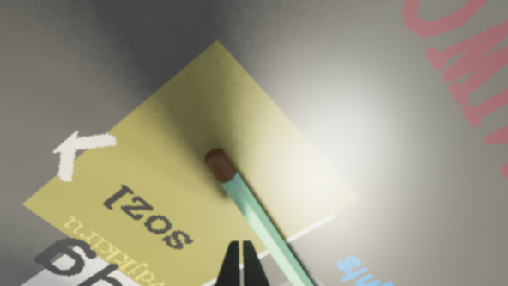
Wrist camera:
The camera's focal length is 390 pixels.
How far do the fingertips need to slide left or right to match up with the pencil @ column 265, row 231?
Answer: Right 0.4 inches
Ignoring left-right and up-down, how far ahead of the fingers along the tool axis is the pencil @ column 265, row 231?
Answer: 0.2 inches
